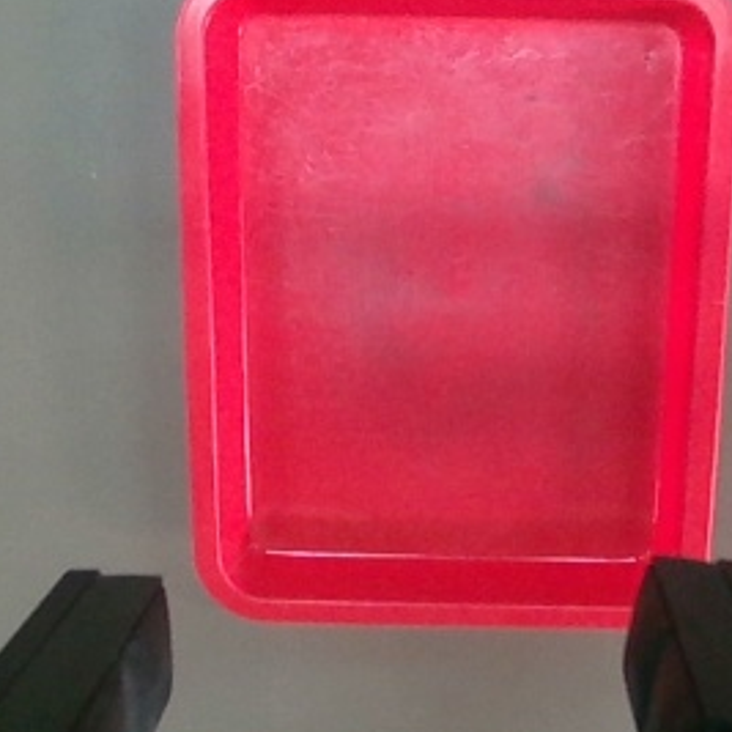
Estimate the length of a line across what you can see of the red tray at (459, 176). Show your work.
True size ≈ 26.3 cm
Edge pixels: (185, 290), (725, 300)
Size in pixels = sqrt((725 - 185)^2 + (300 - 290)^2) = 540 px
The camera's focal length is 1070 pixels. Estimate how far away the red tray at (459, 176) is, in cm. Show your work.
Distance from the camera = focal length * true size / size in pixels = 1070 * 26.3 / 540 = 52.1 cm
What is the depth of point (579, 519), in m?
0.568
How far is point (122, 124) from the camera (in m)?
0.531
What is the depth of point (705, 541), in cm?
54.6
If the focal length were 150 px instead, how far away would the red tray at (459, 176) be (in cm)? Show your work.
Distance from the camera = focal length * true size / size in pixels = 150 * 26.3 / 540 = 7.3 cm
